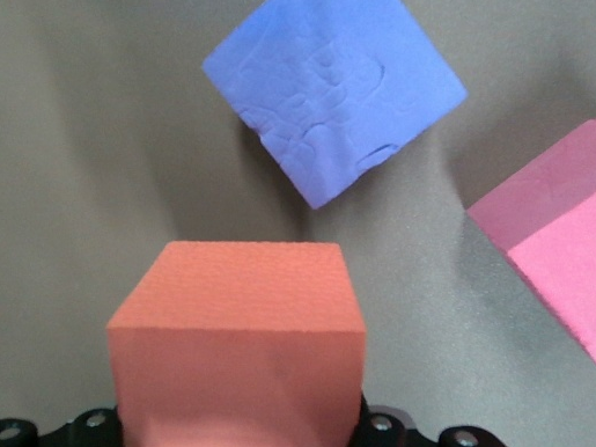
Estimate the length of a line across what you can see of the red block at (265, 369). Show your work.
Physical size ~ 5.7 cm
Opposite edges: (112, 369), (361, 369)
Size in pixels = 361 - 112 = 249 px
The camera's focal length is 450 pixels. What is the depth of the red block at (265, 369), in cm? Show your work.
Distance from the camera = focal length * physical size / size in pixels = 450 * 5.7 / 249 = 10.3 cm
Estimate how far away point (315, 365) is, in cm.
10.0
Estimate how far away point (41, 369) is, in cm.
26.4
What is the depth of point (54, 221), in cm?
23.6
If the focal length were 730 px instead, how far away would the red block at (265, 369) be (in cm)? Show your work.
Distance from the camera = focal length * physical size / size in pixels = 730 * 5.7 / 249 = 16.7 cm
